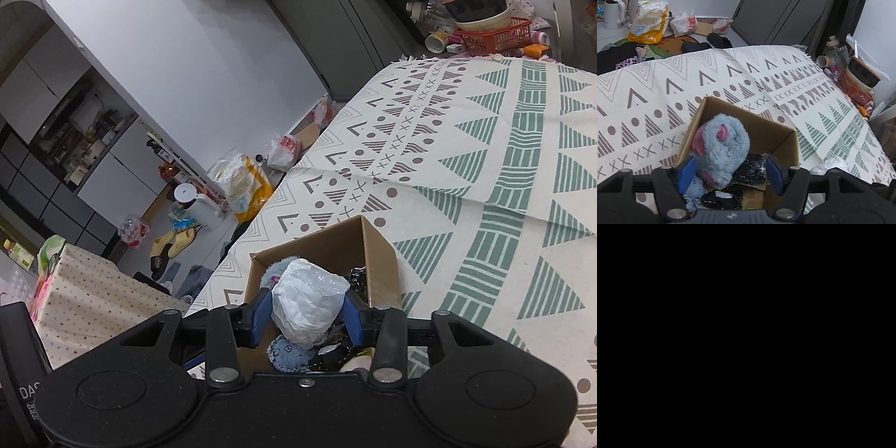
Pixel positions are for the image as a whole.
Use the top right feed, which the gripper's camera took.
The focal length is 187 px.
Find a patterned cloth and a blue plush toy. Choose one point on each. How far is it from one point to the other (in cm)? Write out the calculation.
Patterned cloth: at (633, 108), depth ≈ 28.7 cm
Blue plush toy: at (720, 145), depth ≈ 23.6 cm
Difference across the image ≈ 16.1 cm
Depth difference = 28.7 − 23.6 = 5.1 cm
Total distance = √(difference across the image² + depth difference²) = √(16.1² + 5.1²) = 16.9 cm
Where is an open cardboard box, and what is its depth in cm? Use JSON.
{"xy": [785, 145], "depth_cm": 27.3}
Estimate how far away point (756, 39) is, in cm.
140.2
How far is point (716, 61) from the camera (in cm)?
43.4
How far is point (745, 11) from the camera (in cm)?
138.8
